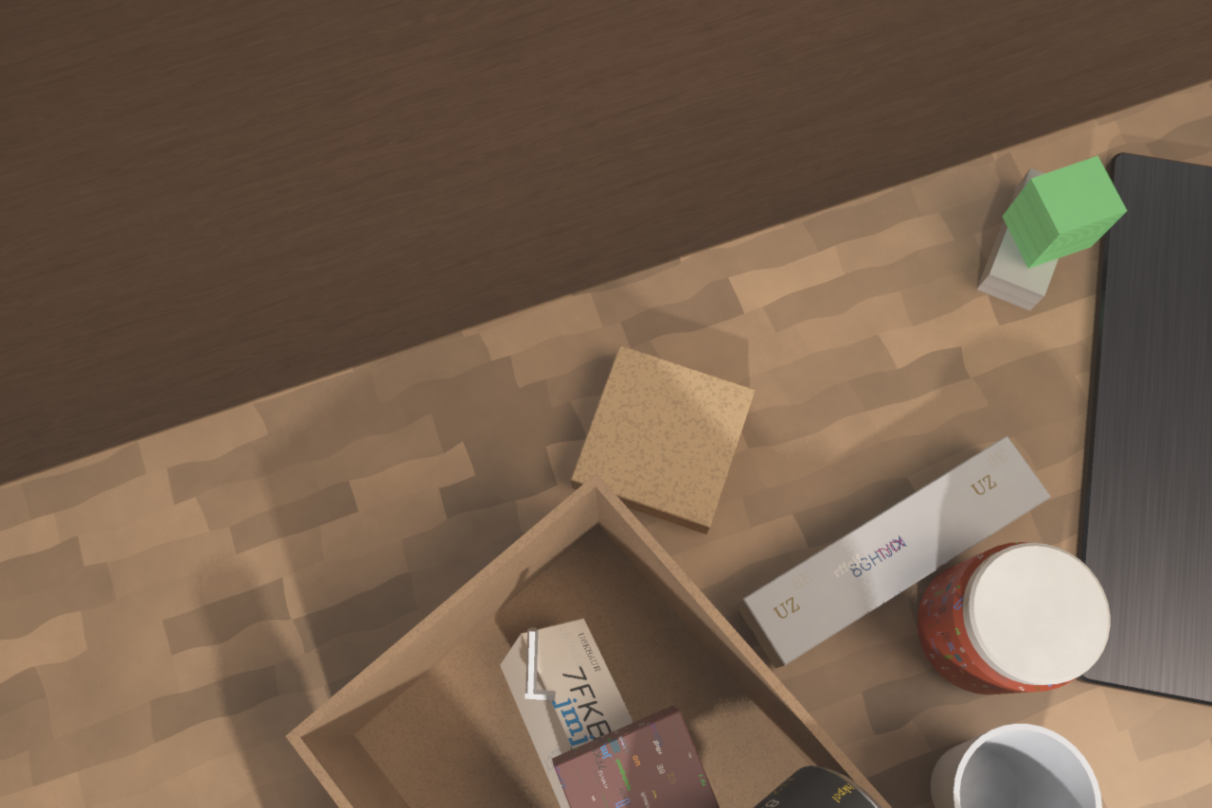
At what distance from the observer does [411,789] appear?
65.4 cm

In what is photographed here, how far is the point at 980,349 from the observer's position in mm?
726

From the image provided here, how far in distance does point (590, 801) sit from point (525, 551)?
0.419 feet

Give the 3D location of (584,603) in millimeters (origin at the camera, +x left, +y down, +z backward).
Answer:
(13, 120, -682)

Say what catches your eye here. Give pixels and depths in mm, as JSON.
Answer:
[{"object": "hex key", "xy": [532, 670], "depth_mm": 599}]

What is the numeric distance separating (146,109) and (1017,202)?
60.73 inches

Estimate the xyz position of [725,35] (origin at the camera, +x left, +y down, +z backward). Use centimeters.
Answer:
(-19.6, -60.4, -184.9)

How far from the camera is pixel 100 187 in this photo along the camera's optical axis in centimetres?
178.5

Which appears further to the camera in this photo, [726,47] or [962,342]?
[726,47]

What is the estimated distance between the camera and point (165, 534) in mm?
699

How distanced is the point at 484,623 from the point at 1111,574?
0.376m

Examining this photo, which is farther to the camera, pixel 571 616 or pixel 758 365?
pixel 758 365

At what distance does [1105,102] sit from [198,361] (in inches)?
58.26

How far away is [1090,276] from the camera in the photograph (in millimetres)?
739

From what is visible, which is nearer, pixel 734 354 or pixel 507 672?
pixel 507 672

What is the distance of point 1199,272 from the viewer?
726mm

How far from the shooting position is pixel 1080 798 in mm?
584

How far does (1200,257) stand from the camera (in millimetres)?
729
